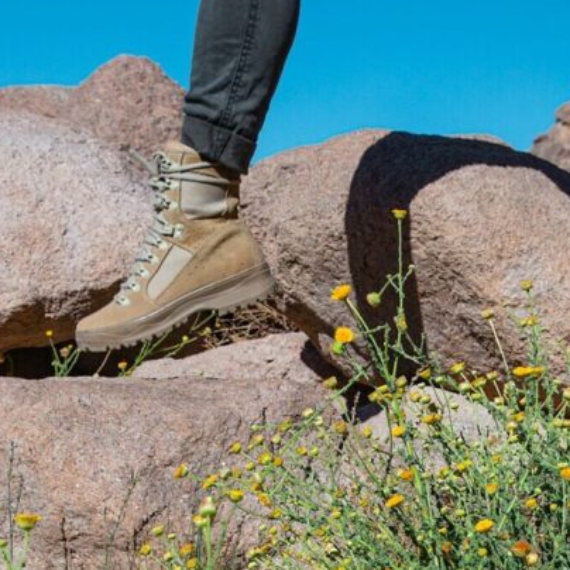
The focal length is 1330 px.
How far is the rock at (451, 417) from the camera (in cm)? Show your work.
Edges: (357, 425), (499, 423)
True size ~ 35.2 cm
Size in pixels = sqrt((499 - 357)**2 + (425 - 423)**2) = 142 px
Depth = focal length * true size / size in pixels = 1330 * 35.2 / 142 = 329.7 cm
